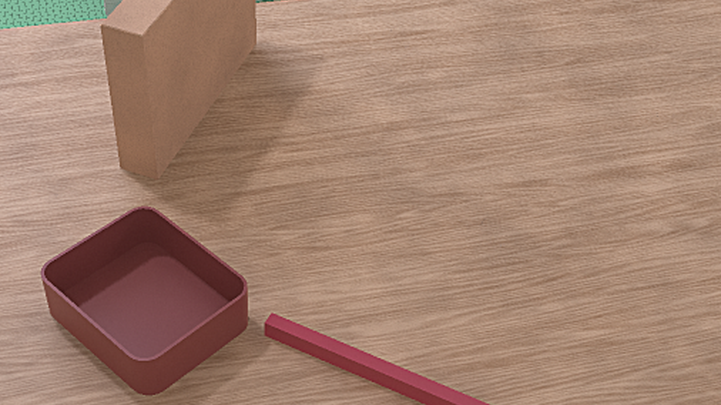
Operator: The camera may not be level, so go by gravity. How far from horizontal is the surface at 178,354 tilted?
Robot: 90°
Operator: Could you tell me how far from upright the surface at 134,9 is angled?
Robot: 90°
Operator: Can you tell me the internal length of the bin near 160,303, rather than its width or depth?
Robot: 11 cm
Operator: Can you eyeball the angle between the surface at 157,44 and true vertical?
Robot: 0°
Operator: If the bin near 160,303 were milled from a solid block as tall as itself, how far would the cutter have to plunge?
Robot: 3 cm
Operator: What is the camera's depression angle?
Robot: 44°
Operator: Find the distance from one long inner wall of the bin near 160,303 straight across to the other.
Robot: 9 cm
